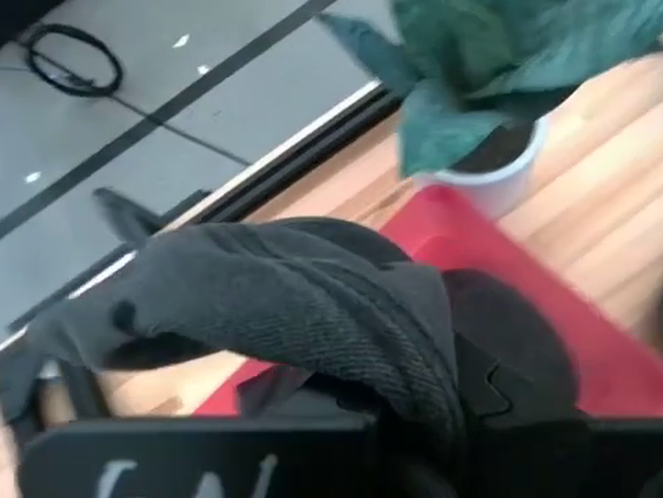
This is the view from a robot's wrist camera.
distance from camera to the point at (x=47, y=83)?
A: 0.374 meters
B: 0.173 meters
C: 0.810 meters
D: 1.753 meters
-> D
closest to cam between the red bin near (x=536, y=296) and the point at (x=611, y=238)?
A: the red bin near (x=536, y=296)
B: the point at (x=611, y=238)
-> A
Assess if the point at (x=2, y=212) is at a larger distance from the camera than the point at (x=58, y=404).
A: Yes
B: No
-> A
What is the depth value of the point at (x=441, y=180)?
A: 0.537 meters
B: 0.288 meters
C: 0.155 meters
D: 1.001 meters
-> B
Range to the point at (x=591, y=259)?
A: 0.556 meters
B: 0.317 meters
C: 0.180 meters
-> B
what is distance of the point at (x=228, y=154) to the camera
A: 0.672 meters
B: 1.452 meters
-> B
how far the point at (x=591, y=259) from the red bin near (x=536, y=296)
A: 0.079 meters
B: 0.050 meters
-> A
